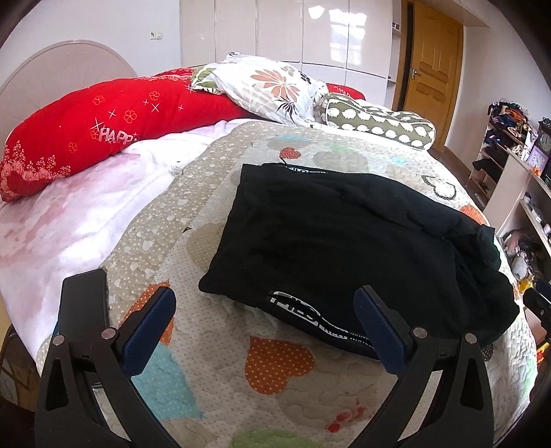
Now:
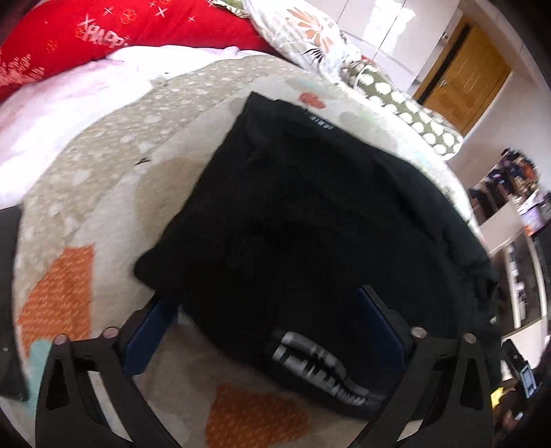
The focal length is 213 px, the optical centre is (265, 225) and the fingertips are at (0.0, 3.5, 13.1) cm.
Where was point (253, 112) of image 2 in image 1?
[247, 181]
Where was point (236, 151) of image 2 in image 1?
[240, 211]
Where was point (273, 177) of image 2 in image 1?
[266, 222]
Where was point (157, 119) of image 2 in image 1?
[185, 201]
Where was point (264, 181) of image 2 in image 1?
[261, 225]
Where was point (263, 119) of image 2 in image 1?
[255, 185]
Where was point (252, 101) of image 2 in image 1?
[245, 172]
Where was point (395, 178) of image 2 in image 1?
[356, 192]
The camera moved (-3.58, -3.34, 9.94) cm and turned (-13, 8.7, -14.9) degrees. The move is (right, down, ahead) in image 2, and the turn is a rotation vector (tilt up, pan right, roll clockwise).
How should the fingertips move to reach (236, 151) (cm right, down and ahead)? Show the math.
In image 1: (240, 211)
Lens distortion: too large to triangulate
Estimated depth ≈ 16.9 cm
Right of the camera ≈ -2.4 cm
Down from the camera ≈ -6.2 cm
Offset = (right, down, depth) − fingertips = (-2.4, -6.2, 16.9) − (0.0, 3.5, 13.1) = (-2.4, -9.7, 3.8) cm
Would the fingertips close on that exact spot? no
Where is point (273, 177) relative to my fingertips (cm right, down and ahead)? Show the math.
In image 1: (266, 222)
Lens distortion: small
Without the rotation = (266, 222) rotated by (13, -8.7, 14.9) degrees = (240, 169)
Parallax in x = 240 − 273 = -33 px
Pixels from centre = 240 − 265 = -25 px
Depth = (focal length × move right − pixels from centre × move ahead) / parallax = (213 × (-3.58) − (-25) × 9.94) / (-33) = (-762.54 − (-248.5)) / (-33) = -514.04 / (-33) = 15.6 cm
Right of the camera = (x − centre x) × depth / focal length = (273 − 265) × 15.6 / 213 = 0.6 cm
Down from the camera = (y − centre y) × depth / focal length = (177 − 225) × 15.6 / 213 = -3.5 cm
Offset = (right, down, depth) − fingertips = (0.6, -3.5, 15.6) − (0.0, 3.5, 13.1) = (0.6, -7.0, 2.5) cm
Would the fingertips close on that exact spot? no
